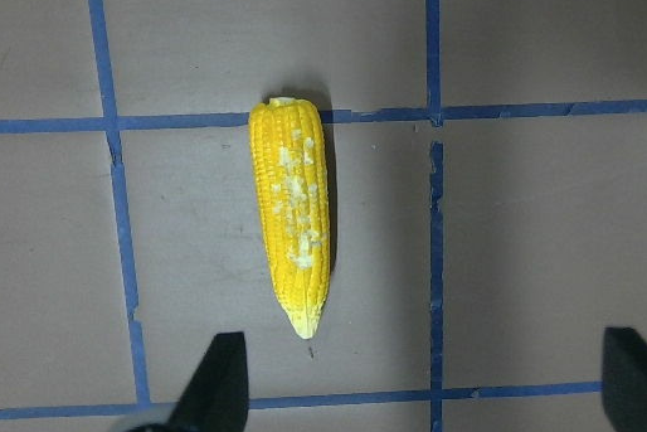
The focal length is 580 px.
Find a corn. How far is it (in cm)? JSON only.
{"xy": [286, 132], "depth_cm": 38.6}
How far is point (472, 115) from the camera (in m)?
0.438
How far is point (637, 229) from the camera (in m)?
0.463
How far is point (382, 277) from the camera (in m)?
0.462
